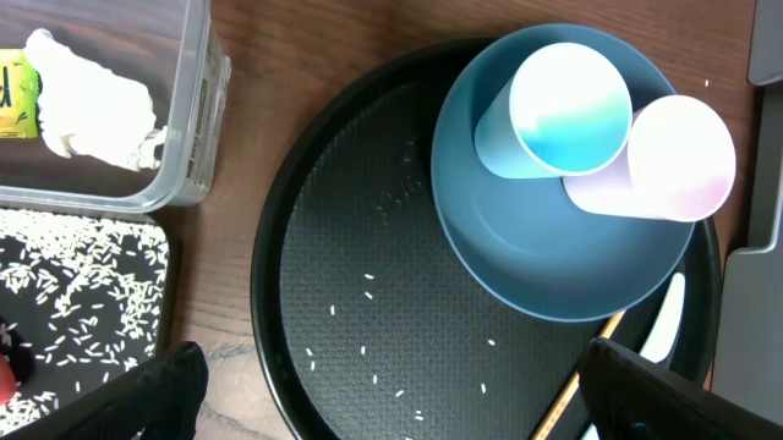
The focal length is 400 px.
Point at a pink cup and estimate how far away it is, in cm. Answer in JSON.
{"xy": [667, 181], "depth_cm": 23.5}
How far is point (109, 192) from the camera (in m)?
0.259
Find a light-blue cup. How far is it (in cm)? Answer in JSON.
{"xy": [553, 128], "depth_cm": 26.8}
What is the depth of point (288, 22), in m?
0.287
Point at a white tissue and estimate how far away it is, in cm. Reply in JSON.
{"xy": [96, 116], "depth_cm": 23.4}
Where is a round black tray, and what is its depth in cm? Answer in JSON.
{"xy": [349, 225], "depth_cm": 28.4}
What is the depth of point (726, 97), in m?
0.352
